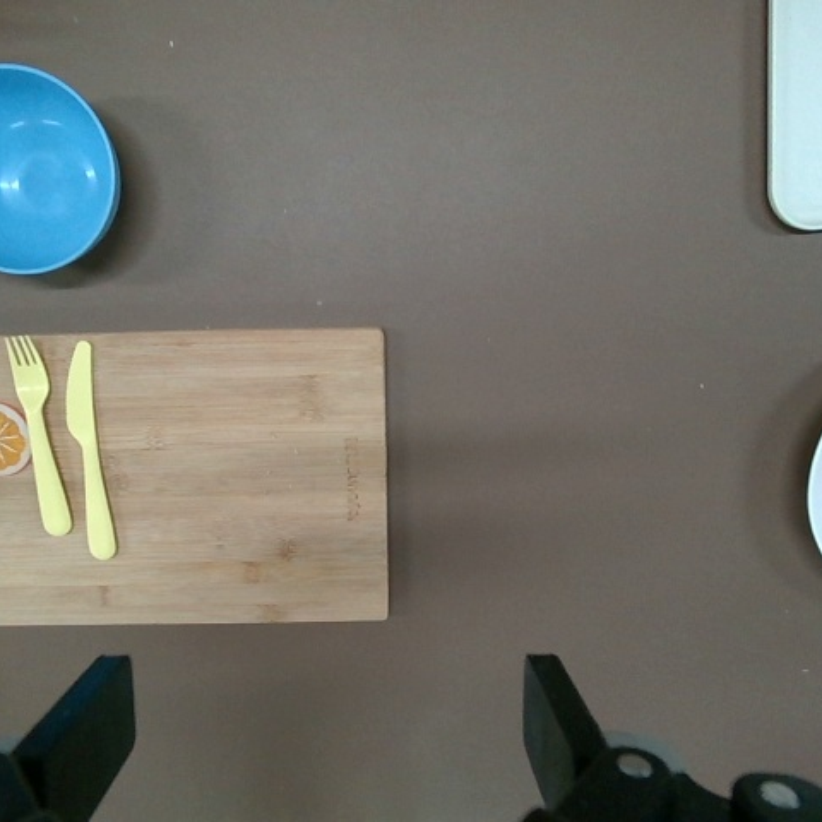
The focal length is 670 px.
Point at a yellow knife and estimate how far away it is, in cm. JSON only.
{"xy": [79, 386], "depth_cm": 51.0}
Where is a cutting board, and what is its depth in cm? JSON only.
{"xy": [242, 437], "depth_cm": 52.0}
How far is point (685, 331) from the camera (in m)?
0.520
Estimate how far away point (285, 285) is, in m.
0.512
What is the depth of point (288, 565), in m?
0.540
